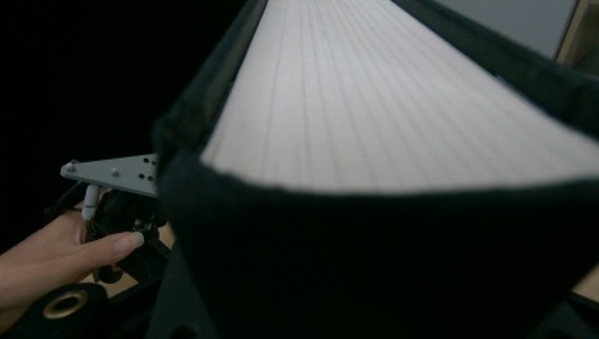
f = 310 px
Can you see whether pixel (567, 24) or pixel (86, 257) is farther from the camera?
Pixel (567, 24).
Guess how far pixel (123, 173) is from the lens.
0.254m.
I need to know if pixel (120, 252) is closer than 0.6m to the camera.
Yes.
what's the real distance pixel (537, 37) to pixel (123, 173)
1.529m.
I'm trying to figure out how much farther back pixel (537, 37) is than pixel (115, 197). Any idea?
0.937m.
